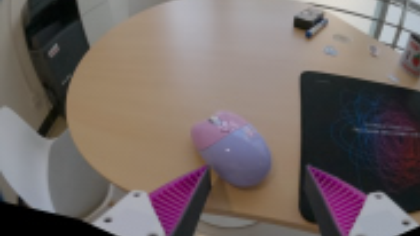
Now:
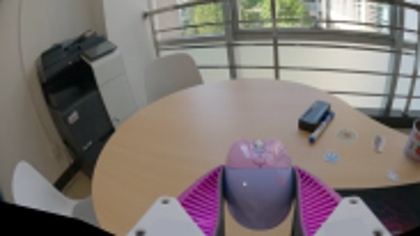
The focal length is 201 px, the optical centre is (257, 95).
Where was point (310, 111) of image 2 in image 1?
[305, 11]
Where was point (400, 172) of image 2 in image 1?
[398, 78]
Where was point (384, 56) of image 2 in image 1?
[371, 1]
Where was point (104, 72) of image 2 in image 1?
[87, 1]
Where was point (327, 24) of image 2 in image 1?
out of view
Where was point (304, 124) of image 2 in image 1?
[299, 22]
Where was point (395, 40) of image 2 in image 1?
out of view
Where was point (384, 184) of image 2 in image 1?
[385, 82]
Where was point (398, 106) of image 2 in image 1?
hidden
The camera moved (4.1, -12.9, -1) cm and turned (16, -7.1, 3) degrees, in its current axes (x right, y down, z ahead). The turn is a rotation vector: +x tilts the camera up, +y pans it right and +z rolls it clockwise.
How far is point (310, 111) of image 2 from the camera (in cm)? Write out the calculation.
In image 1: (305, 11)
Lens distortion: too large to triangulate
Estimated depth ≈ 53.4 cm
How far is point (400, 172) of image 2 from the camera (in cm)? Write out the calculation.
In image 1: (398, 78)
Lens distortion: too large to triangulate
Estimated depth ≈ 32.7 cm
